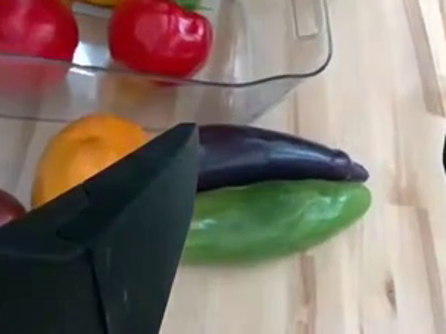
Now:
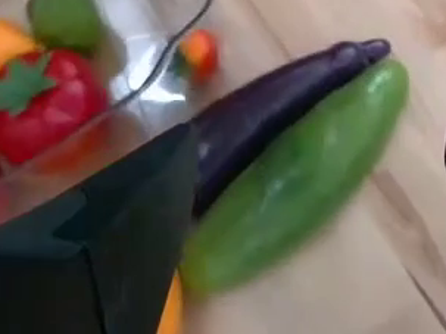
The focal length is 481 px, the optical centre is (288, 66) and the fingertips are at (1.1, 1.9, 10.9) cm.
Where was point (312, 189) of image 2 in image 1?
[267, 232]
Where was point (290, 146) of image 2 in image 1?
[276, 192]
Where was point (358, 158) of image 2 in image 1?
[306, 235]
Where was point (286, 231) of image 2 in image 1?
[236, 247]
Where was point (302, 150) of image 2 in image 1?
[281, 200]
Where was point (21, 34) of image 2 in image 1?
out of view
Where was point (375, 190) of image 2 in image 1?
[298, 266]
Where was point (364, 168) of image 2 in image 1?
[301, 246]
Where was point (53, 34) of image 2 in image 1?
out of view
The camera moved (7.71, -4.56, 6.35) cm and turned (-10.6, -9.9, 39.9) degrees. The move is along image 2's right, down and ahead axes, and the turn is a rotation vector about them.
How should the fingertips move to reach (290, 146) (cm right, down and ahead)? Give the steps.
Match in image 1: (276, 192)
Lens distortion: small
Corrected for the turn = (276, 192) rotated by (10.6, 9.9, -39.9) degrees = (406, 60)
Disparity in x = 406 − 290 = 116 px
Pixels from centre = 406 − 288 = 118 px
Depth = (focal length × move right − pixels from centre × move ahead) / disparity = (481 × 7.71 − 118 × 6.35) / 116 = (3708.51 − 749.3) / 116 = 2959.21 / 116 = 25.5 cm
Right of the camera = (x − centre x) × depth / focal length = (290 − 288) × 25.5 / 481 = 0.1 cm
Down from the camera = (y − centre y) × depth / focal length = (146 − 66) × 25.5 / 481 = 4.2 cm
From the fingertips = (right, down, depth) − fingertips = (0.1, 4.2, 25.5) − (1.1, 1.9, 10.9) = (-1.0, 2.3, 14.6) cm
Between the fingers? no
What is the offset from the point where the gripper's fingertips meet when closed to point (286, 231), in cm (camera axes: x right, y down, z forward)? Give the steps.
Match in image 1: (236, 247)
Lens distortion: small
Corrected for the turn = (236, 247) rotated by (10.6, 9.9, -39.9) degrees = (408, 124)
Disparity in x = 408 − 286 = 122 px
Pixels from centre = 408 − 288 = 120 px
Depth = (focal length × move right − pixels from centre × move ahead) / disparity = (481 × 7.71 − 120 × 6.35) / 122 = (3708.51 − 762) / 122 = 2946.51 / 122 = 24.2 cm
Right of the camera = (x − centre x) × depth / focal length = (286 − 288) × 24.2 / 481 = -0.1 cm
Down from the camera = (y − centre y) × depth / focal length = (231 − 66) × 24.2 / 481 = 8.3 cm
From the fingertips = (right, down, depth) − fingertips = (-0.1, 8.3, 24.2) − (1.1, 1.9, 10.9) = (-1.2, 6.4, 13.3) cm
Between the fingers? no
